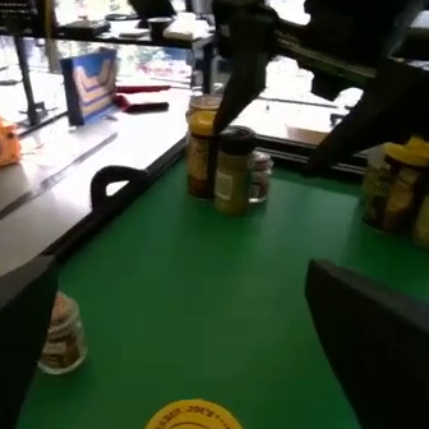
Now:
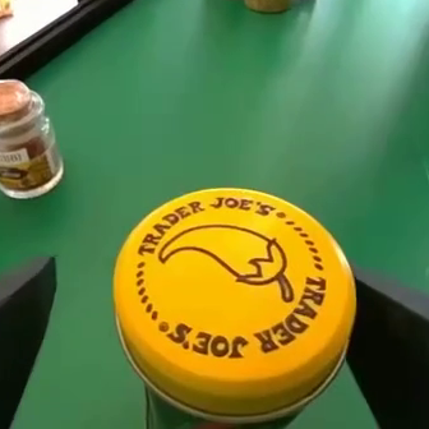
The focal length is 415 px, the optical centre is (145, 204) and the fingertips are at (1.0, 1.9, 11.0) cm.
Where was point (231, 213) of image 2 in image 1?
[196, 416]
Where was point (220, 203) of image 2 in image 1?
[190, 409]
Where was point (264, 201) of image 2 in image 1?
[215, 410]
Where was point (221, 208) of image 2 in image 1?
[191, 412]
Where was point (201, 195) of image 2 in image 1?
[181, 404]
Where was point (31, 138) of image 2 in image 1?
[68, 332]
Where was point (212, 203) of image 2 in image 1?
[186, 409]
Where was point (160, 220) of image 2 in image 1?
[161, 418]
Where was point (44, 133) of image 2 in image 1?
[76, 328]
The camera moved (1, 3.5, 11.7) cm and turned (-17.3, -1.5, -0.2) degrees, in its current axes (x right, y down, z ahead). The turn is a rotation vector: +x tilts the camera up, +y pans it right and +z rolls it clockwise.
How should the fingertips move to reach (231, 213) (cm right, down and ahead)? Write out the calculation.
Match in image 1: (196, 416)
Lens distortion: small
Corrected for the turn = (196, 416) rotated by (17.3, 1.5, 0.2) degrees = (201, 276)
Disparity in y = 276 - 213 = 63 px
Pixels from centre = 276 - 204 = 72 px
Depth = (focal length * move down - pixels from centre * move ahead) / disparity = (415 * 3.5 - 72 * 11.7) / 63 = (1452.5 - 842.4) / 63 = 610.1 / 63 = 9.7 cm
Right of the camera = (x - centre x) * depth / focal length = (231 - 145) * 9.7 / 415 = 2.0 cm
Down from the camera = (y - centre y) * depth / focal length = (213 - 204) * 9.7 / 415 = 0.2 cm
Offset = (right, down, depth) - fingertips = (2.0, 0.2, 9.7) - (1.0, 1.9, 11.0) = (1.0, -1.7, -1.3) cm
Between the fingers? no
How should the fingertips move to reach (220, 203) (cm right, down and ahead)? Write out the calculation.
Match in image 1: (190, 409)
Lens distortion: small
Corrected for the turn = (190, 409) rotated by (17.3, 1.5, 0.2) degrees = (196, 270)
Disparity in y = 270 - 203 = 67 px
Pixels from centre = 270 - 204 = 66 px
Depth = (focal length * move down - pixels from centre * move ahead) / disparity = (415 * 3.5 - 66 * 11.7) / 67 = (1452.5 - 772.2) / 67 = 680.3 / 67 = 10.2 cm
Right of the camera = (x - centre x) * depth / focal length = (220 - 145) * 10.2 / 415 = 1.8 cm
Down from the camera = (y - centre y) * depth / focal length = (203 - 204) * 10.2 / 415 = 0.0 cm
Offset = (right, down, depth) - fingertips = (1.8, 0.0, 10.2) - (1.0, 1.9, 11.0) = (0.8, -1.9, -0.8) cm
Between the fingers? no
